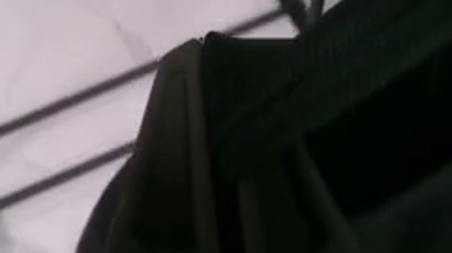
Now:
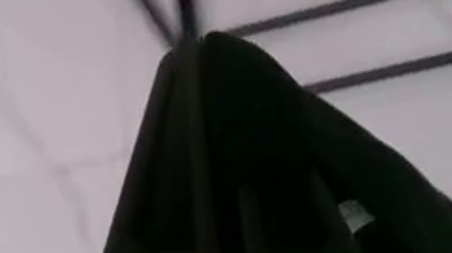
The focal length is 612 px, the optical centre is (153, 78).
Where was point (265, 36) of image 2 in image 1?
[23, 130]
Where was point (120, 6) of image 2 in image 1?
out of view
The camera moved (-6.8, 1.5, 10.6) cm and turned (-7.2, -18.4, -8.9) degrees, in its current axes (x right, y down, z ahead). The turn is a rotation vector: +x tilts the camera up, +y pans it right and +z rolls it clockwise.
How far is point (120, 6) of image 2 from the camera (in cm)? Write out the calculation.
In image 1: out of view, so can't triangulate
Depth ≈ 119.8 cm
